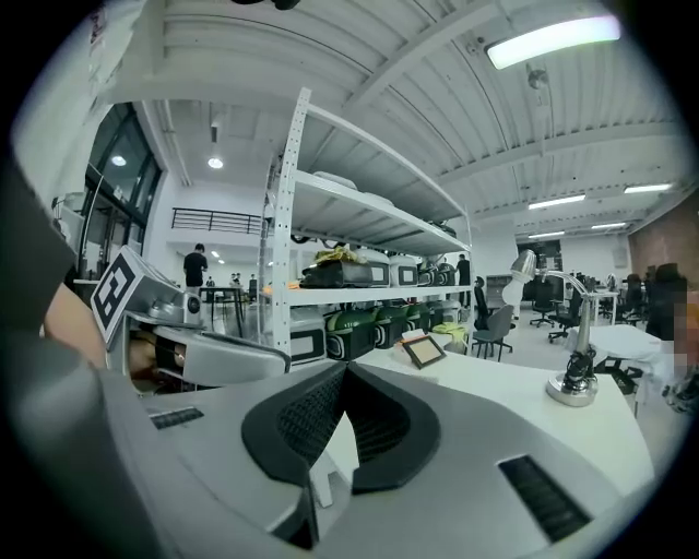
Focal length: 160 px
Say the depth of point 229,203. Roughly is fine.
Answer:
~451 centimeters.
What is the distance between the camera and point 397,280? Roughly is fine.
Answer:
~110 centimeters.
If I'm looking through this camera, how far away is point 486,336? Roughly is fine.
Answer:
~154 centimeters.
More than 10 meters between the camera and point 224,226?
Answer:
No.
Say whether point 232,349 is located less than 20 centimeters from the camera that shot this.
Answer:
Yes.
